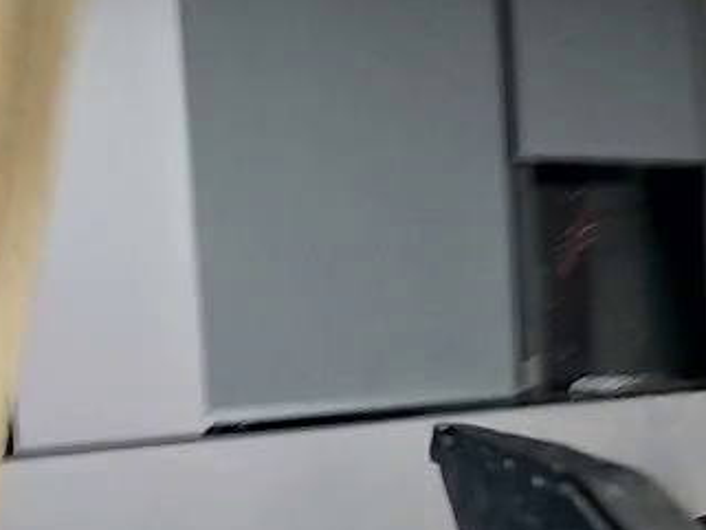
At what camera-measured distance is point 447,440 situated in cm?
10.1

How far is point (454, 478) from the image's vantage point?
0.10m

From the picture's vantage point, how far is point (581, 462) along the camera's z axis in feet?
0.26

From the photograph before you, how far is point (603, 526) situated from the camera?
0.07 m
